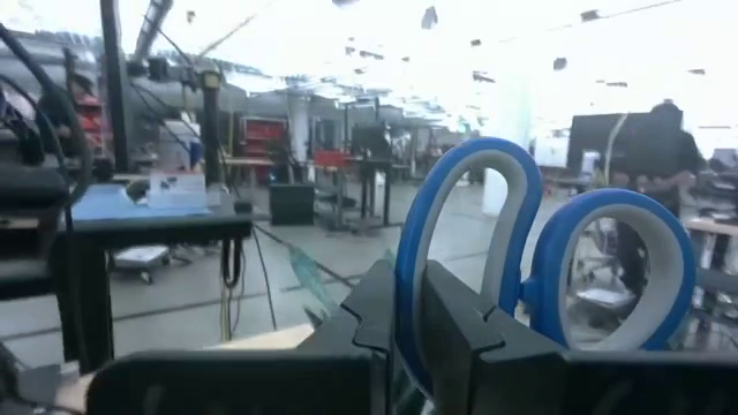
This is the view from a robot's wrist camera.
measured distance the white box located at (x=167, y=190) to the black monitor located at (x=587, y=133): 2.819 m
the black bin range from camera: 4.868 m
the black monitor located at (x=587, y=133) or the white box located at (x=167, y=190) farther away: the black monitor
